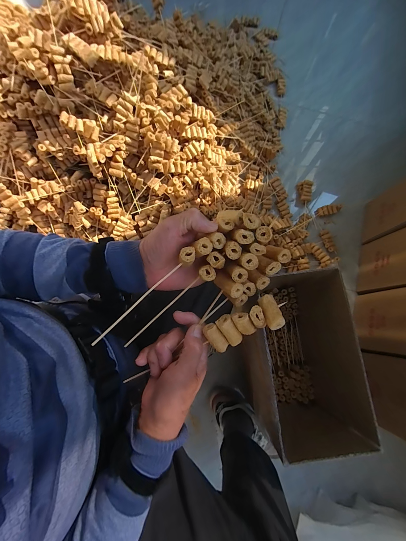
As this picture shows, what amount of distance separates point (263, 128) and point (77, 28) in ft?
2.308

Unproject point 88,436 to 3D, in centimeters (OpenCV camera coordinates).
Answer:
(-12.8, 18.6, 24.7)

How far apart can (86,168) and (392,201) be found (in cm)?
106.8

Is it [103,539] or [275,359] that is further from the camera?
[275,359]

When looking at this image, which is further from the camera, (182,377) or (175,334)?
(175,334)

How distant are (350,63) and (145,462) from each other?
1.825 metres

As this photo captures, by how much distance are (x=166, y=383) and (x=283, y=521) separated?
36.7 centimetres

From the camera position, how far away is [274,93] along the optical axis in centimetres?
102.7

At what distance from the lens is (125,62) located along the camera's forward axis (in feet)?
2.084

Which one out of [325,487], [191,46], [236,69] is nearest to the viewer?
[325,487]

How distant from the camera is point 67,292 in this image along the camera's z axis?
294mm

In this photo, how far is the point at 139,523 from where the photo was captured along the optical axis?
23.4 centimetres

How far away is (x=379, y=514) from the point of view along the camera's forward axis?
24.78 inches

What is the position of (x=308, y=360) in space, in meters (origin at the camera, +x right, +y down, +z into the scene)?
(0.332, 0.285, 0.700)

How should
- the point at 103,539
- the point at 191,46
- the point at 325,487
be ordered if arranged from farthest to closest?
the point at 191,46
the point at 325,487
the point at 103,539

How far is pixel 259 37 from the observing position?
3.590 feet

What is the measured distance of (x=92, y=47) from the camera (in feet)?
1.963

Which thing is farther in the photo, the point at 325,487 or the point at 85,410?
the point at 325,487

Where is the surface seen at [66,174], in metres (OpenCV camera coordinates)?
(-0.446, -0.316, 0.725)

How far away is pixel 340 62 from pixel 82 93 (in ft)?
4.428

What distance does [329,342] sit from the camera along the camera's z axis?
67.5 centimetres

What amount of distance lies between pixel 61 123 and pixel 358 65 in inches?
59.18

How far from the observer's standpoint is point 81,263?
0.900 feet
